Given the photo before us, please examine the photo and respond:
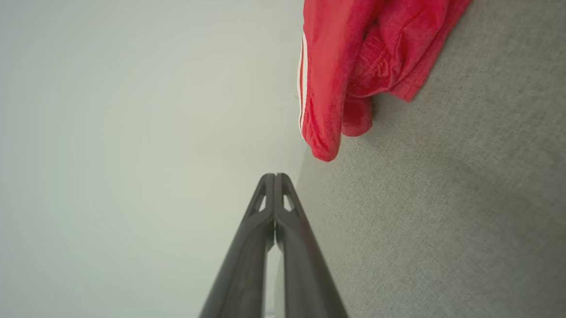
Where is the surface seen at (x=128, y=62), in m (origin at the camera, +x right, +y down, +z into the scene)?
(-0.325, -0.204, 0.490)

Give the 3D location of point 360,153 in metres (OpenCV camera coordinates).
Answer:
(0.078, -0.005, 0.242)

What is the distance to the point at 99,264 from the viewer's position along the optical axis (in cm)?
71.3

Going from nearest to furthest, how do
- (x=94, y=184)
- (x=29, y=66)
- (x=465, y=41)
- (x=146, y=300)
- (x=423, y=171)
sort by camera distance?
(x=465, y=41) → (x=423, y=171) → (x=29, y=66) → (x=94, y=184) → (x=146, y=300)

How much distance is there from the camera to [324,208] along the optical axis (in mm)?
331

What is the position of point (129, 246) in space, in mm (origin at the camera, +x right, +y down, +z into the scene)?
(-454, 257, 697)

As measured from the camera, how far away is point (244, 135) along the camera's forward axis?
62.0 cm

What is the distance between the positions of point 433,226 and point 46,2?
26.44 inches

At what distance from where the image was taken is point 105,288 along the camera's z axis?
75.9 cm

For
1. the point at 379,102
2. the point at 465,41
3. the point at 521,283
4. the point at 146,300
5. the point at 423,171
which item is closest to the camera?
the point at 521,283

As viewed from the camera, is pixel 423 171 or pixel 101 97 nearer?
pixel 423 171

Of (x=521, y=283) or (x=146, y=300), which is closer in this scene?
(x=521, y=283)

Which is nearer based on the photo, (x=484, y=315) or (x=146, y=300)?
(x=484, y=315)

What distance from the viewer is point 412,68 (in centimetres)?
15.2

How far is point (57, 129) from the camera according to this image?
516 mm

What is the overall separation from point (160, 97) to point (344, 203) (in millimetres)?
471

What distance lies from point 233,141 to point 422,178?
0.517 metres

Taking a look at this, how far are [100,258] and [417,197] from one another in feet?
2.892

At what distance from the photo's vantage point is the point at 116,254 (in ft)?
2.317

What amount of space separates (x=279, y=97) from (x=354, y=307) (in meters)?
0.460

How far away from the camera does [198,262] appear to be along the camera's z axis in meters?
0.742

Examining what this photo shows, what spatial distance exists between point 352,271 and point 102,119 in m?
0.596

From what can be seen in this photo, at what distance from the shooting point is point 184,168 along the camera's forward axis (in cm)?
60.0
